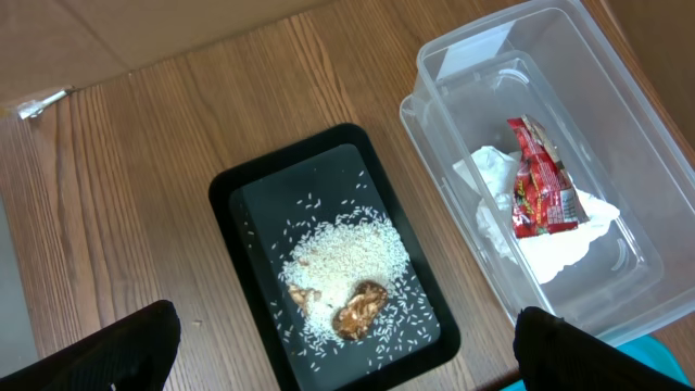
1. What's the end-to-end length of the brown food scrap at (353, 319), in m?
0.067
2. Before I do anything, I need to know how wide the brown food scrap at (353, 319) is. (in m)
0.033
